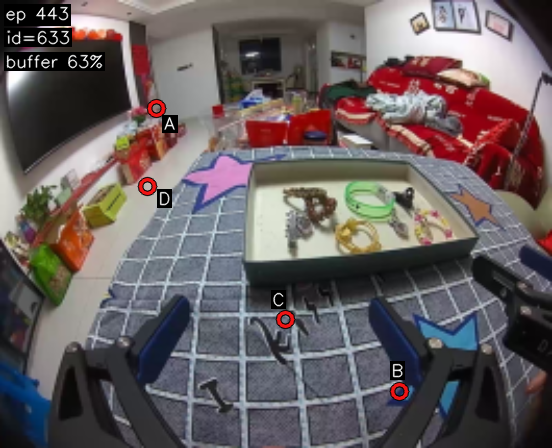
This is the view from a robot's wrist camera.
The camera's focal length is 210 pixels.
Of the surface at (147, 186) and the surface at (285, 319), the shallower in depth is the surface at (285, 319).
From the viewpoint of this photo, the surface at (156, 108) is 2693 mm away.
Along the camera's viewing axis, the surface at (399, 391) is 112 mm out.
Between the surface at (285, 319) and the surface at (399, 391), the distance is 117 mm.
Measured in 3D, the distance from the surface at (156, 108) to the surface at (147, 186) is 2206 mm.
